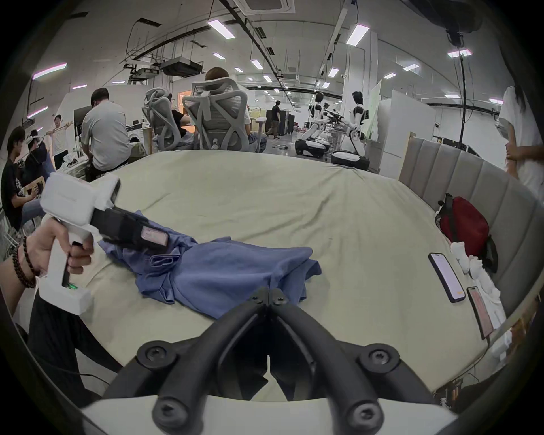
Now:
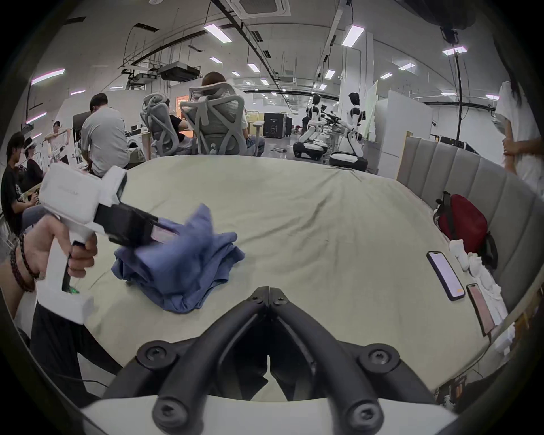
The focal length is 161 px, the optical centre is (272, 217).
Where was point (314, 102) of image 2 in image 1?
[317, 100]
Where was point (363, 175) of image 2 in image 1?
[365, 174]
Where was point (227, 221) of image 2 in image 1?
[228, 217]
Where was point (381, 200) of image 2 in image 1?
[383, 200]
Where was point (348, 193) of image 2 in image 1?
[350, 191]
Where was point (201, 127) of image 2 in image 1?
[203, 122]
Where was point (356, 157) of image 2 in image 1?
[358, 156]
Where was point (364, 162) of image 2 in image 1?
[366, 161]
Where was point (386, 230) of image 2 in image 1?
[389, 230]
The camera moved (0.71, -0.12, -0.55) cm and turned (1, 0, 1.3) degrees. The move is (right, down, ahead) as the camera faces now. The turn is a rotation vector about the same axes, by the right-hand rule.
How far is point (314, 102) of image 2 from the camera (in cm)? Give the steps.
In image 1: (317, 100)
Lens distortion: too large to triangulate
Depth ≈ 292.8 cm
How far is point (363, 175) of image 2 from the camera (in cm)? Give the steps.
In image 1: (365, 174)
Lens distortion: too large to triangulate
Depth ≈ 88.4 cm
